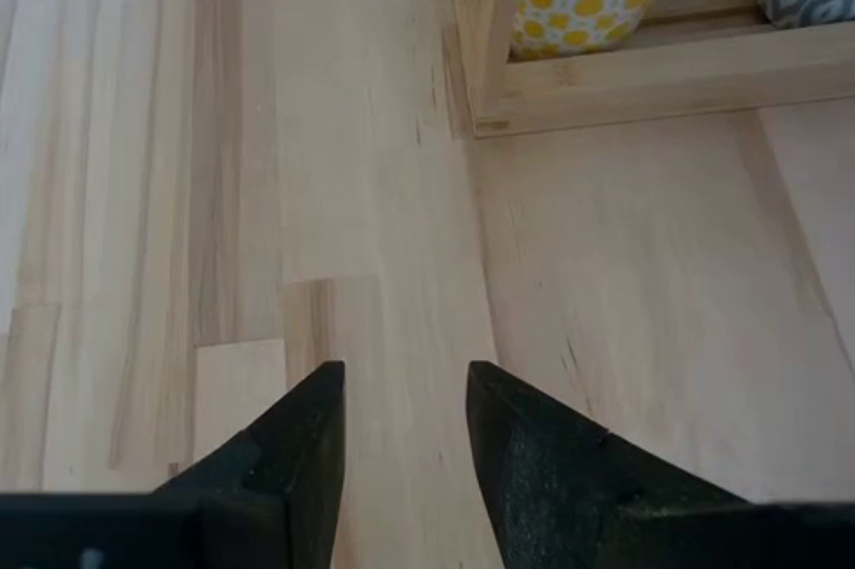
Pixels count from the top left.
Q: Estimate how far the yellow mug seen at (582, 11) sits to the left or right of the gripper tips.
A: 7.8 cm to the right.
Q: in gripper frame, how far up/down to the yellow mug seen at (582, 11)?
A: 8.6 cm up.
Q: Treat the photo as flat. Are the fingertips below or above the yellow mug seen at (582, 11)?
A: Below.
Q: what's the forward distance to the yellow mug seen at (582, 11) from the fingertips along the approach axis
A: 15.8 cm.
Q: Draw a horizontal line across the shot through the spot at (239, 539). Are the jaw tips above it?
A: Yes.
